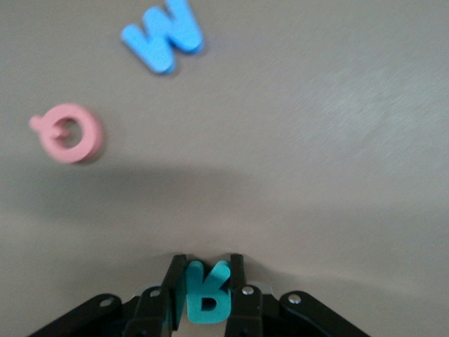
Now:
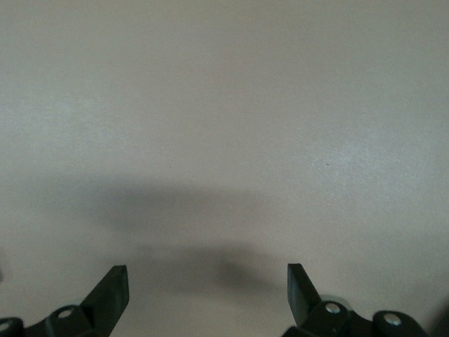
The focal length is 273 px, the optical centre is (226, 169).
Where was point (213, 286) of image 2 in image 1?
out of view
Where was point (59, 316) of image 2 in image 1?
on the gripper
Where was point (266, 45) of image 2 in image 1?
out of view
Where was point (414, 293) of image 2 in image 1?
out of view
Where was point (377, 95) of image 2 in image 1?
out of view
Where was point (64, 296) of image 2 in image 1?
[324, 73]
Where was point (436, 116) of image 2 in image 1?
out of view
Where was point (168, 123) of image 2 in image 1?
out of view
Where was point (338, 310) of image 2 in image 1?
on the gripper
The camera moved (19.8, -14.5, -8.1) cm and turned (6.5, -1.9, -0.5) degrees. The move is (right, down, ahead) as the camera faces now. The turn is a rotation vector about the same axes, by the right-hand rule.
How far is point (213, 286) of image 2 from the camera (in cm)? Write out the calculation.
Same point in image 1: out of view, so can't triangulate
Depth by eye ≈ 22.0 cm
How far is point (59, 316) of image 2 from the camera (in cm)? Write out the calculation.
Same point in image 1: it moves with the camera, so can't triangulate
Depth by eye ≈ 10.0 cm
